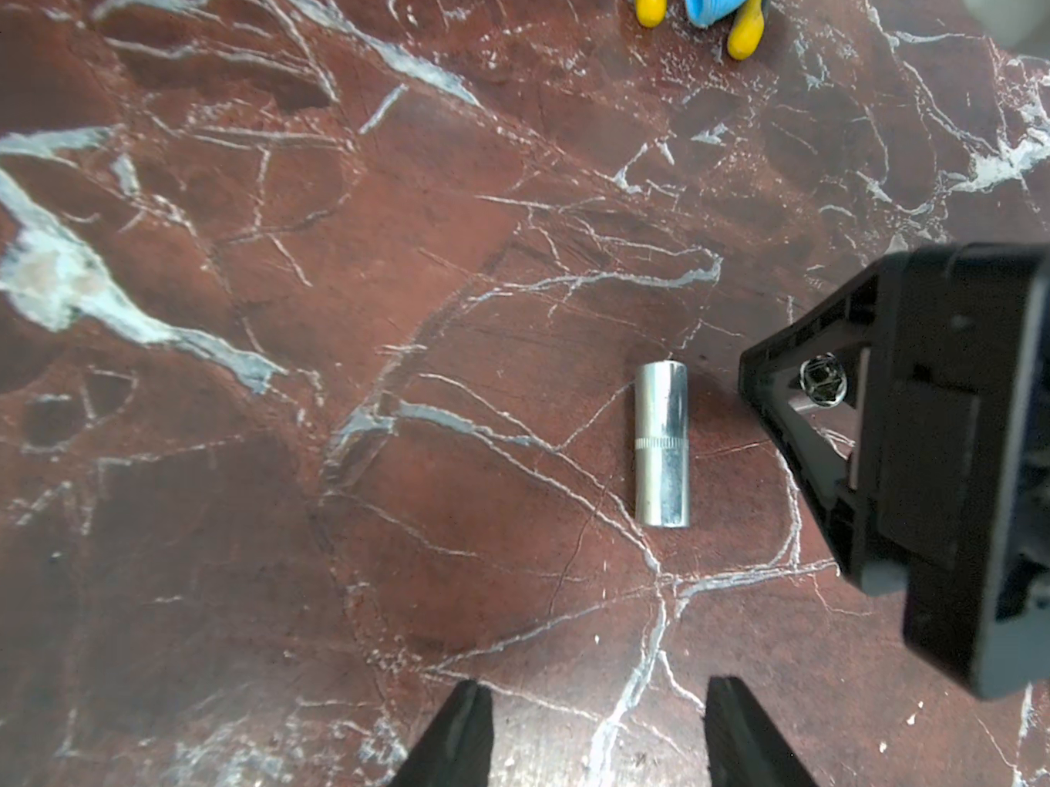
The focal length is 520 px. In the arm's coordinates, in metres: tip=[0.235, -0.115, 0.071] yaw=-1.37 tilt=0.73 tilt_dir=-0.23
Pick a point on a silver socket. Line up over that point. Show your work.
Silver socket: at (663, 457)
Spot straight below the gripper: (525, 629)
Offset right in the picture ≈ 0.037 m
Offset up in the picture ≈ 0.047 m
Picture right, in the arm's axes = (cos(yaw), sin(yaw)) = (cos(-1.37), sin(-1.37)) = (0.199, -0.980)
Picture up, in the arm's axes = (-sin(yaw), cos(yaw)) = (0.980, 0.199)
Move = offset right × picture right + offset up × picture up = 0.037 × (0.199, -0.980) + 0.047 × (0.980, 0.199) = (0.053, -0.027) m
Goal = tip + move = (0.235, -0.115) + (0.053, -0.027) = (0.288, -0.142) m
Distance to move = √(0.053² + (-0.027)²) = 0.059 m
Lined up before moving (within 0.02 m)? 0.059 ≥ 0.02, so no
